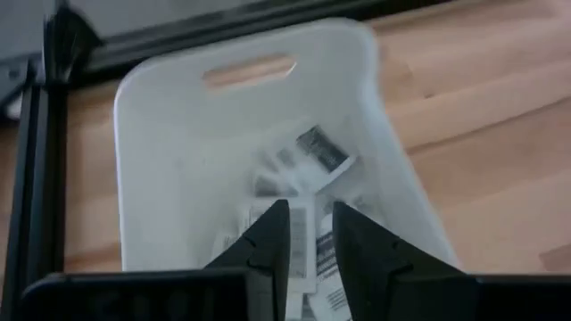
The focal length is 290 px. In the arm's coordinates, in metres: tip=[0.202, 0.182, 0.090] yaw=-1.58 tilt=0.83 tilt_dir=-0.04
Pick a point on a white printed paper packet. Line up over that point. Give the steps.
White printed paper packet: at (327, 300)
Where the gripper would land: (300, 250)
Gap right in the image ≈ 0.016 m
Gap up in the image ≈ -0.027 m
Image right, in the arm's axes = (cos(yaw), sin(yaw)) = (cos(-1.58), sin(-1.58)) = (-0.009, -1.000)
Image up, in the arm's axes = (-sin(yaw), cos(yaw)) = (1.000, -0.009)
Move = gap right × image right + gap up × image up = 0.016 × (-0.009, -1.000) + (-0.027) × (1.000, -0.009) = (-0.027, -0.016) m
New position = tip + move = (0.202, 0.182) + (-0.027, -0.016) = (0.175, 0.166) m
Length of the move = √((-0.027)² + (-0.016)²) = 0.031 m
Lined up before the move (within 0.02 m)? 0.031 ≥ 0.02, so no
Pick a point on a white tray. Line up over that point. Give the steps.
White tray: at (193, 130)
Where the gripper would land: (300, 250)
Gap right in the image ≈ -0.073 m
Gap up in the image ≈ 0.076 m
Image right, in the arm's axes = (cos(yaw), sin(yaw)) = (cos(-1.58), sin(-1.58)) = (-0.009, -1.000)
Image up, in the arm's axes = (-sin(yaw), cos(yaw)) = (1.000, -0.009)
Move = gap right × image right + gap up × image up = -0.073 × (-0.009, -1.000) + 0.076 × (1.000, -0.009) = (0.077, 0.072) m
New position = tip + move = (0.202, 0.182) + (0.077, 0.072) = (0.279, 0.254) m
Length of the move = √(0.077² + 0.072²) = 0.105 m
Lined up before the move (within 0.02 m)? 0.105 ≥ 0.02, so no
